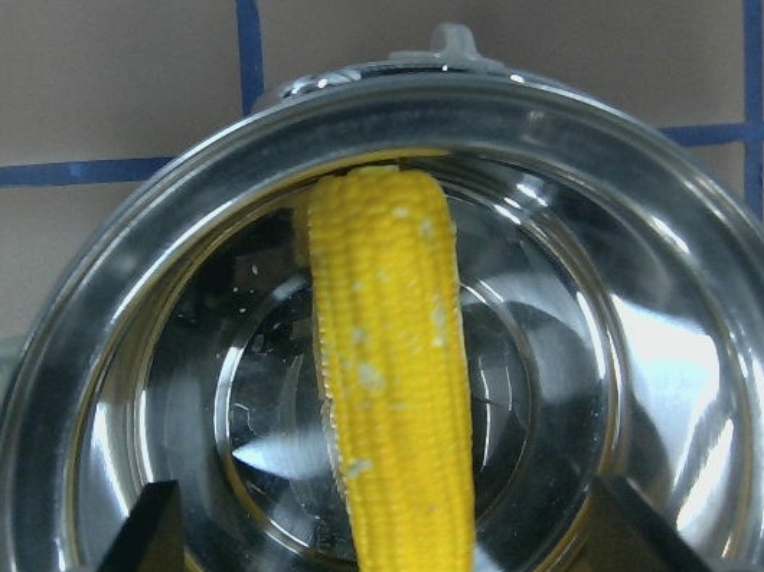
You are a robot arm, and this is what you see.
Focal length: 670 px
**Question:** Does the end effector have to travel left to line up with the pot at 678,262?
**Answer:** no

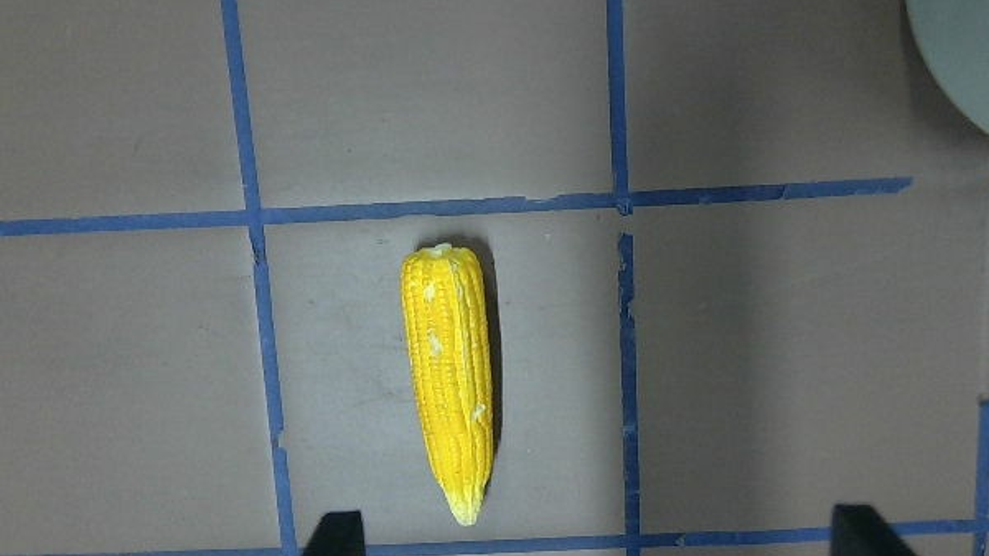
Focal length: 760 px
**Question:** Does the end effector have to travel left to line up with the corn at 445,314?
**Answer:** yes

